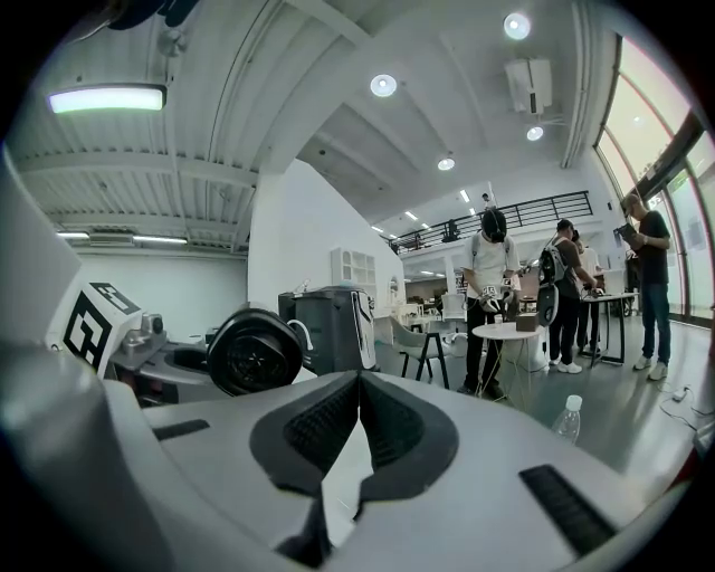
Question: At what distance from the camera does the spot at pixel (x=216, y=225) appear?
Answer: The range from the camera to the spot at pixel (x=216, y=225) is 2.361 metres.

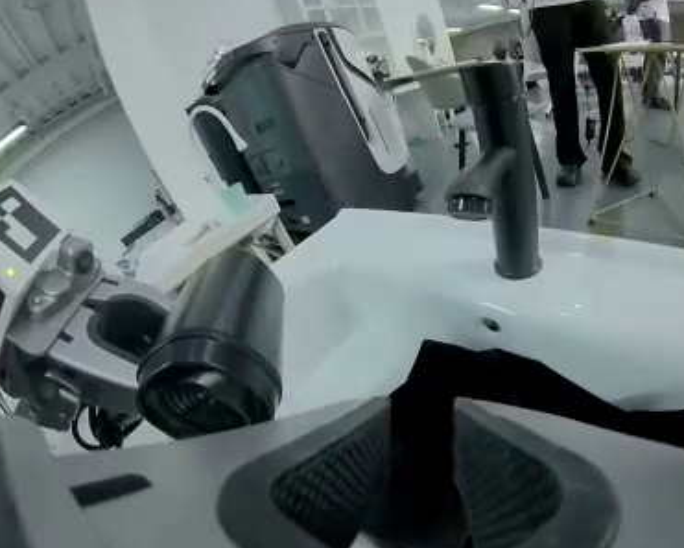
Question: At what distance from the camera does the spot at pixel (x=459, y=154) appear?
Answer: The range from the camera to the spot at pixel (x=459, y=154) is 1.387 metres.

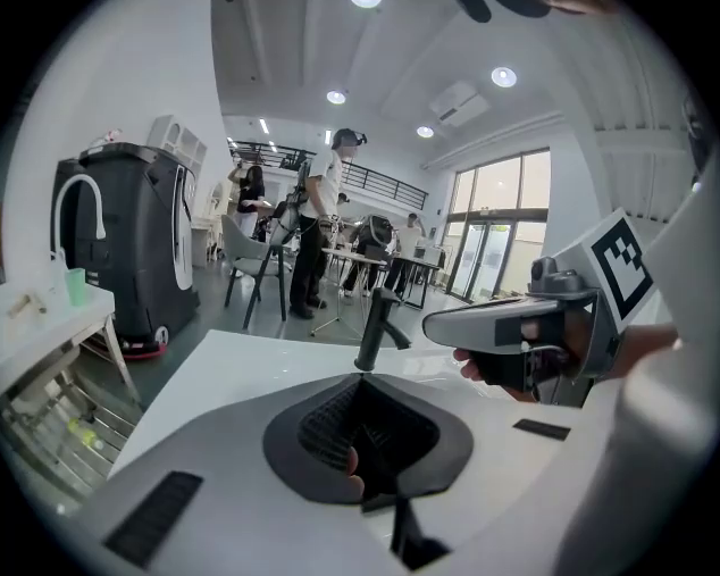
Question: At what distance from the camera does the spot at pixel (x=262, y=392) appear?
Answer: The range from the camera to the spot at pixel (x=262, y=392) is 0.225 metres.

